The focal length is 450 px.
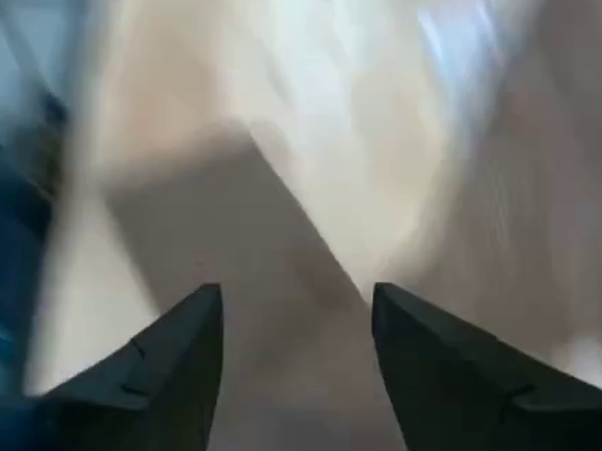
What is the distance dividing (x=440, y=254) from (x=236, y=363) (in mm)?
128

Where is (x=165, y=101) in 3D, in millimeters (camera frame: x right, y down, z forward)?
(-98, -90, 321)

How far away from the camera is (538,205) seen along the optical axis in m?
0.281

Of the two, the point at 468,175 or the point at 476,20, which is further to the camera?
the point at 476,20

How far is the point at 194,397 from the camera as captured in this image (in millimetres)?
72

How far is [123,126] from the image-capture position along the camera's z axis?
1.009 ft

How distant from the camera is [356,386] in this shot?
22.3cm

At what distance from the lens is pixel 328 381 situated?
0.223 metres

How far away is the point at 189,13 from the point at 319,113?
158mm

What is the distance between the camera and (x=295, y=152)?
0.978ft

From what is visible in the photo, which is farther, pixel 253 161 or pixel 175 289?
pixel 253 161

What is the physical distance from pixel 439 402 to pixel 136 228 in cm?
22.5

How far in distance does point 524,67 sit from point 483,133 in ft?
0.247

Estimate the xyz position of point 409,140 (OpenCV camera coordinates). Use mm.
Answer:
(71, -56, 306)

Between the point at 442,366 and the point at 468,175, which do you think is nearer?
the point at 442,366

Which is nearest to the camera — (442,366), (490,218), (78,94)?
(442,366)

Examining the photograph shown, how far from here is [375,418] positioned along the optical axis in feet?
0.706

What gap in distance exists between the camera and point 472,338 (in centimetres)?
7.8

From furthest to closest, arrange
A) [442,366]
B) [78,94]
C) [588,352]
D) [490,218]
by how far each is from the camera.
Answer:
[78,94]
[490,218]
[588,352]
[442,366]

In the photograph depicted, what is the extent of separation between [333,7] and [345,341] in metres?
0.280

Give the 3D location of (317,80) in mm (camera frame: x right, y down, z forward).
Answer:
(11, -106, 335)

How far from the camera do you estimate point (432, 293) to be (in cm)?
24.9

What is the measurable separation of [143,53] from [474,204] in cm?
26.6
